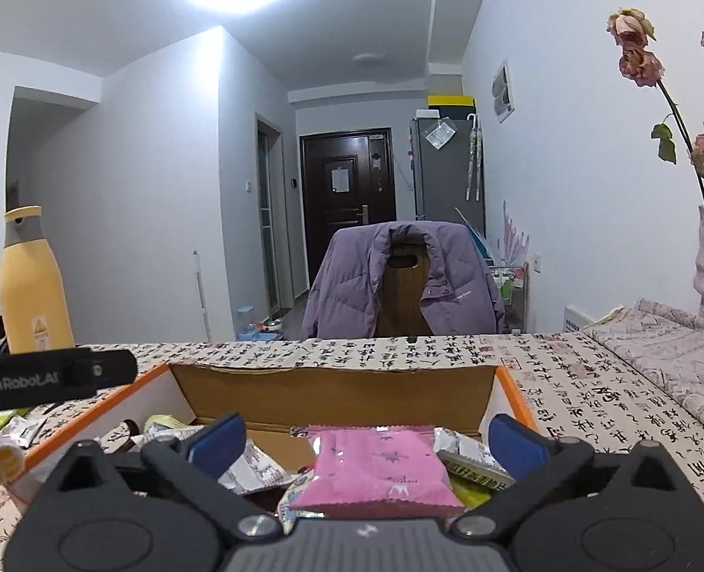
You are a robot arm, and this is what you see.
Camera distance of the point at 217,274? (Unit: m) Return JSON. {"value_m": 2.748}
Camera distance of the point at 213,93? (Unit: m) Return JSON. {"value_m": 2.513}
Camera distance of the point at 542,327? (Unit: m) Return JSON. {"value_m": 1.648}
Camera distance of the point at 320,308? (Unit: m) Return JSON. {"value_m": 1.186}
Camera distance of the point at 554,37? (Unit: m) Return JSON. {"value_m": 1.111}
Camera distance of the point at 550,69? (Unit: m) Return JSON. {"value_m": 1.234}
